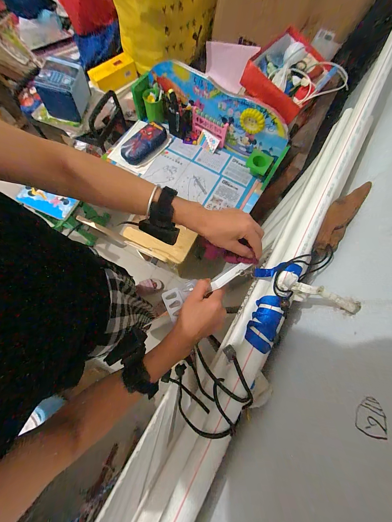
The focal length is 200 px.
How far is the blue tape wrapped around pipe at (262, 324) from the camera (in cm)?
26.4
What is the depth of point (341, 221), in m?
0.303
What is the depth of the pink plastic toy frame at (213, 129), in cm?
86.6
